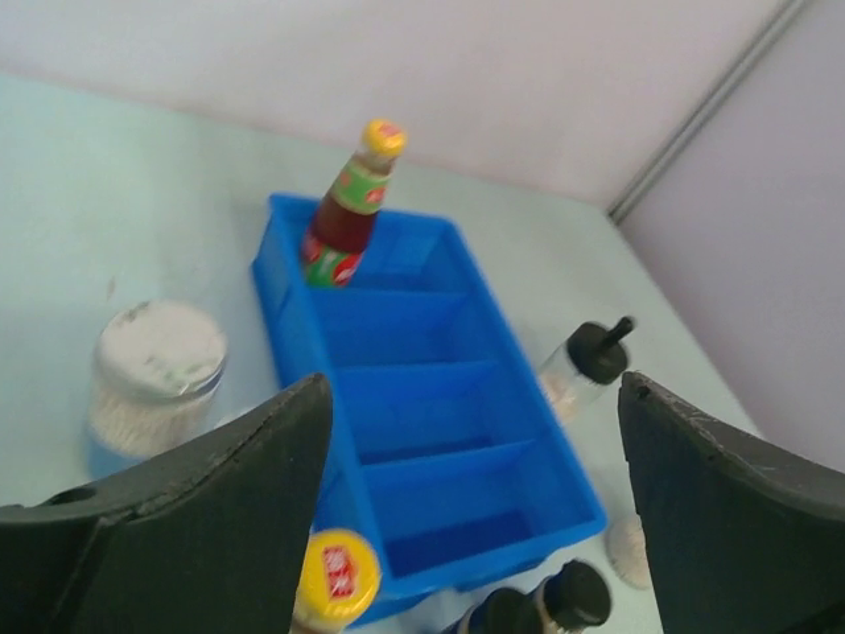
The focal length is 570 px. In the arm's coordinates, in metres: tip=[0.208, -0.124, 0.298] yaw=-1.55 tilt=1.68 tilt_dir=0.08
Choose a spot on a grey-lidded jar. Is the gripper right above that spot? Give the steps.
Grey-lidded jar: at (161, 349)
Spot straight below the gripper: (339, 547)
Gap right in the image: about -0.093 m
Gap up in the image: about 0.093 m
Image right, in the arm's axes = (cos(yaw), sin(yaw)) = (cos(-1.55), sin(-1.55)) = (0.021, -1.000)
Image up, in the arm's axes = (-sin(yaw), cos(yaw)) = (1.000, 0.021)
Move = gap right * image right + gap up * image up = -0.093 * (0.021, -1.000) + 0.093 * (1.000, 0.021) = (0.091, 0.095) m
Goal = tip + move = (0.208, -0.124) + (0.091, 0.095) = (0.299, -0.029) m
Length of the move = sqrt(0.091^2 + 0.095^2) = 0.132 m
Lined up (within 0.02 m)? 0.132 >= 0.02, so no
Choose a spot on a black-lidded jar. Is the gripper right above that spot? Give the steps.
Black-lidded jar: at (503, 608)
Spot straight below the gripper: (339, 547)
Gap right in the image: about 0.124 m
Gap up in the image: about 0.025 m (measured in the arm's xy plane; from this camera angle, the point appears below the landing spot)
Image right, in the arm's axes = (cos(yaw), sin(yaw)) = (cos(-1.55), sin(-1.55)) = (0.021, -1.000)
Image up, in the arm's axes = (-sin(yaw), cos(yaw)) = (1.000, 0.021)
Move = gap right * image right + gap up * image up = 0.124 * (0.021, -1.000) + 0.025 * (1.000, 0.021) = (0.028, -0.123) m
Goal = tip + move = (0.208, -0.124) + (0.028, -0.123) = (0.236, -0.247) m
Length of the move = sqrt(0.028^2 + (-0.123)^2) = 0.126 m
Lined up (within 0.02 m)? 0.126 >= 0.02, so no
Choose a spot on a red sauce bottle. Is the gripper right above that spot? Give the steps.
Red sauce bottle: at (336, 241)
Spot straight below the gripper: (339, 547)
Gap right in the image: about -0.025 m
Gap up in the image: about 0.290 m
Image right, in the arm's axes = (cos(yaw), sin(yaw)) = (cos(-1.55), sin(-1.55)) = (0.021, -1.000)
Image up, in the arm's axes = (-sin(yaw), cos(yaw)) = (1.000, 0.021)
Move = gap right * image right + gap up * image up = -0.025 * (0.021, -1.000) + 0.290 * (1.000, 0.021) = (0.289, 0.031) m
Goal = tip + move = (0.208, -0.124) + (0.289, 0.031) = (0.497, -0.093) m
Length of the move = sqrt(0.289^2 + 0.031^2) = 0.291 m
Lined up (within 0.02 m)? 0.291 >= 0.02, so no
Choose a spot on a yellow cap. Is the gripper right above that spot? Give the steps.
Yellow cap: at (382, 138)
Spot straight below the gripper: (339, 547)
Gap right in the image: about -0.025 m (measured in the arm's xy plane; from this camera angle, the point appears right of the landing spot)
Gap up in the image: about 0.304 m
Image right, in the arm's axes = (cos(yaw), sin(yaw)) = (cos(-1.55), sin(-1.55)) = (0.021, -1.000)
Image up, in the arm's axes = (-sin(yaw), cos(yaw)) = (1.000, 0.021)
Move = gap right * image right + gap up * image up = -0.025 * (0.021, -1.000) + 0.304 * (1.000, 0.021) = (0.303, 0.031) m
Goal = tip + move = (0.208, -0.124) + (0.303, 0.031) = (0.511, -0.093) m
Length of the move = sqrt(0.303^2 + 0.031^2) = 0.305 m
Lined up (within 0.02 m)? 0.305 >= 0.02, so no
